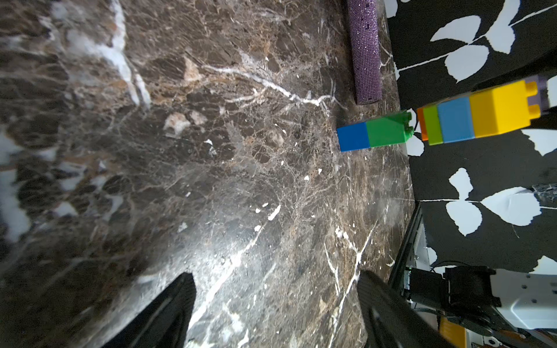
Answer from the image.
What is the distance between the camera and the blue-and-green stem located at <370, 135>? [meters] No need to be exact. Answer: Around 0.24 m
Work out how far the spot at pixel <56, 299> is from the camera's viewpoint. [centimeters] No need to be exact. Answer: Around 8 cm
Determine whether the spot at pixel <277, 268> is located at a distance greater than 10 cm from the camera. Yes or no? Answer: Yes
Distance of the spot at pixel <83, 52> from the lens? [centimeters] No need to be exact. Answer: Around 9 cm
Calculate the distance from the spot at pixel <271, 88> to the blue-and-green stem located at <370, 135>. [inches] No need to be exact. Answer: Around 6 in
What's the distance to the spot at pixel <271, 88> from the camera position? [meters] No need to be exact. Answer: Around 0.18 m
